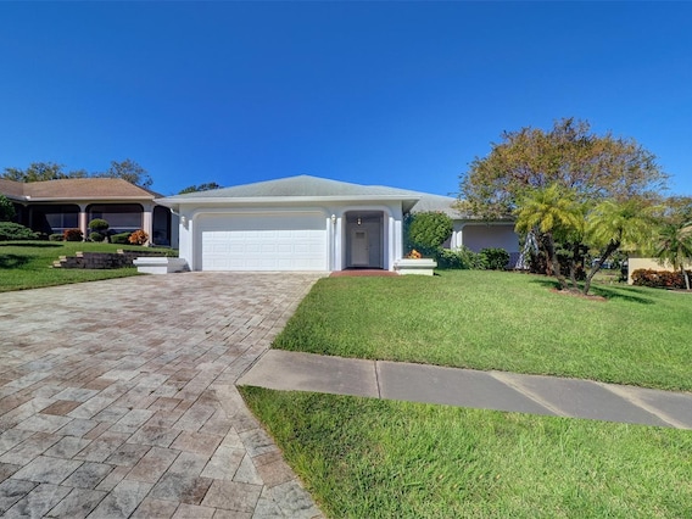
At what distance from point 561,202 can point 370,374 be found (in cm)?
808

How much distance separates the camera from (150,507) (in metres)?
1.56

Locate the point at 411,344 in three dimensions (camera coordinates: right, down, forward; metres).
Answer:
(0.89, 1.17, 4.61)

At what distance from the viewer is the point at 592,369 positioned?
4155 millimetres

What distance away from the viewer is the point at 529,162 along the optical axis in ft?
53.9

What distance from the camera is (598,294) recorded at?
10138 millimetres

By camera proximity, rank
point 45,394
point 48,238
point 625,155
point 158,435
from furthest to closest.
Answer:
1. point 48,238
2. point 625,155
3. point 45,394
4. point 158,435

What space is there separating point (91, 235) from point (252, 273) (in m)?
15.6

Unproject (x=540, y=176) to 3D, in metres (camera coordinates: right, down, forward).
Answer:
(9.54, -4.12, 16.80)

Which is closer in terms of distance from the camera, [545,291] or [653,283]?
[545,291]

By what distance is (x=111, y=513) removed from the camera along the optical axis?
4.94 feet

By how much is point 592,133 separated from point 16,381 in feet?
70.4

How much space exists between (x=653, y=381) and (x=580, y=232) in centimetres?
618

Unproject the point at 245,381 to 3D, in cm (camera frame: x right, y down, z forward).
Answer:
(-96, 117, 309)

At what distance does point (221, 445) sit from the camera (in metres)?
2.11

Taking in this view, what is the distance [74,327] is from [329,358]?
3.74 metres

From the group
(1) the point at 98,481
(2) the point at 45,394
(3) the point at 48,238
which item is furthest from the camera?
(3) the point at 48,238

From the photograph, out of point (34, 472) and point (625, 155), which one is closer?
point (34, 472)

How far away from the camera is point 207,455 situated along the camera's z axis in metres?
2.00

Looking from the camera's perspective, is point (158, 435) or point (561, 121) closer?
point (158, 435)

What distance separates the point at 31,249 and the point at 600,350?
20089mm

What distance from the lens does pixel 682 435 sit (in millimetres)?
2751

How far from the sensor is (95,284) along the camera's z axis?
29.2 ft
